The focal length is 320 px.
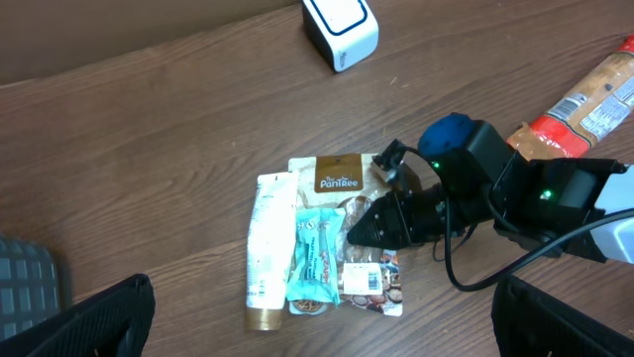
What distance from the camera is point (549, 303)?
0.073 metres

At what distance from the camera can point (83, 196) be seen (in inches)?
19.50

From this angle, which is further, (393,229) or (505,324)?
(393,229)

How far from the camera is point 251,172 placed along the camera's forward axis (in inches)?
19.86

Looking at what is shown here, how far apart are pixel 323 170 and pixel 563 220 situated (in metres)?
0.303

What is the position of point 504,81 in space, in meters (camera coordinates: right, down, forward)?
(0.319, -0.167, 0.547)

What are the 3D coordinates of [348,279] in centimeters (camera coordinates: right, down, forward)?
(4.0, 13.2, 42.6)

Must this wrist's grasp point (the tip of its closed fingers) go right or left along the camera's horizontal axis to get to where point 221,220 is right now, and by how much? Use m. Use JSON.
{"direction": "left", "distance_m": 0.145}

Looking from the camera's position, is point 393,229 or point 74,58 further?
point 74,58

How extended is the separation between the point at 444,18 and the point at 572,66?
9.27 inches

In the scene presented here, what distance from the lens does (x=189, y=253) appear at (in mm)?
470

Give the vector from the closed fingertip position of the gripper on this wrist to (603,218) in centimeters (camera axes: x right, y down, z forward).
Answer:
(20.9, -0.5, 13.7)

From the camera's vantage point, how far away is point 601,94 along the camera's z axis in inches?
19.68

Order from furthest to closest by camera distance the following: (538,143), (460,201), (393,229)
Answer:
(538,143)
(393,229)
(460,201)

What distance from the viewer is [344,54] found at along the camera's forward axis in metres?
0.515

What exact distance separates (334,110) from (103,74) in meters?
0.409

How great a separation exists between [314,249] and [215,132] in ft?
0.833

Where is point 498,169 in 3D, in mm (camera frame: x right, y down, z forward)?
(164, -10, 290)

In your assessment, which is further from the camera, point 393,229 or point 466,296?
point 466,296

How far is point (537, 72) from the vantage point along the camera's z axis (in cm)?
55.1

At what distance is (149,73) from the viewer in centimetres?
55.7

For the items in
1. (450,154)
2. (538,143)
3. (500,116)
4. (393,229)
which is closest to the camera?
(450,154)

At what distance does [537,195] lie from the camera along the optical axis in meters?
0.276

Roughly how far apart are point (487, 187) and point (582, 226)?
74mm

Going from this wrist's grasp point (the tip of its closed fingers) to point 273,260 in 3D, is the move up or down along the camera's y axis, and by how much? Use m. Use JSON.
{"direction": "down", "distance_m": 0.075}

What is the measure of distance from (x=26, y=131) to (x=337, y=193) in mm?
525

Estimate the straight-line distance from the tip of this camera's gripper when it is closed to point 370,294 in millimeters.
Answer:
351
